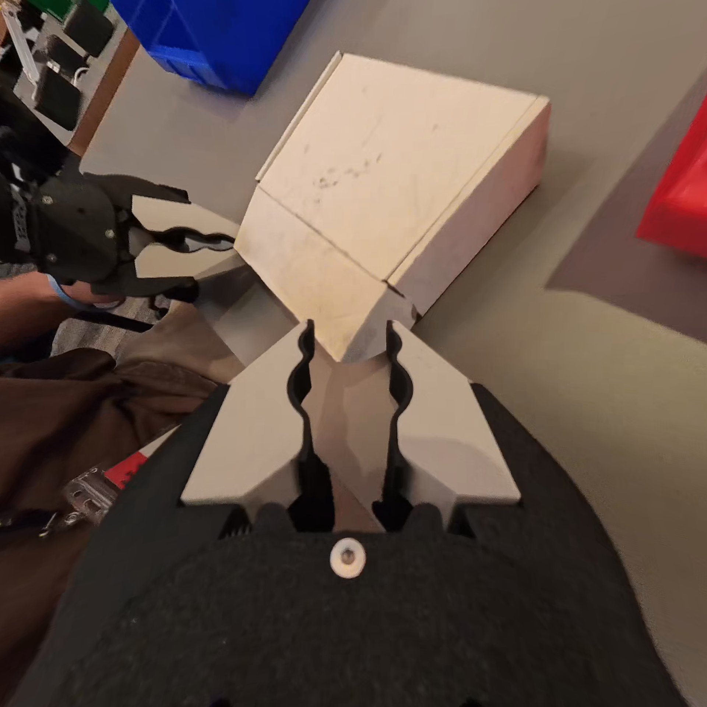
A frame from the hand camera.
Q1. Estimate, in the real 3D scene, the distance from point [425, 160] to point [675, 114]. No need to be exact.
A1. 5 in.

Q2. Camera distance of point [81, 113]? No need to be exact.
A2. 24 in.

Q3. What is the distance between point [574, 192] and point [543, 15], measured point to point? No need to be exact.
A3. 5 in.

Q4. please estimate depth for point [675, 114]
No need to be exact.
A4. 6 in.

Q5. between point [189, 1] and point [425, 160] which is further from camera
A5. Point [189, 1].

